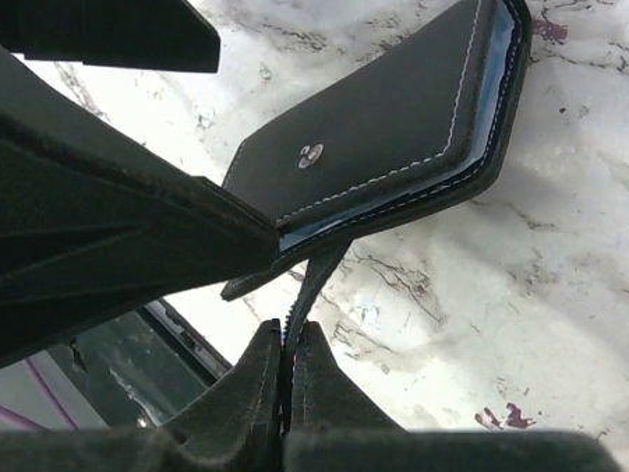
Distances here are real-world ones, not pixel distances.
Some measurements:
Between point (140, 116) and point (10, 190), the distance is 20 centimeters.
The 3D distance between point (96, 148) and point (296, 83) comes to 13 centimeters.
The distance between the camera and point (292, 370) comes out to 10 centimeters.
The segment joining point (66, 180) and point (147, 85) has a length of 19 centimeters.
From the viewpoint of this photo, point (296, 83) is 21 centimeters away.
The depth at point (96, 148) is 9 centimeters.
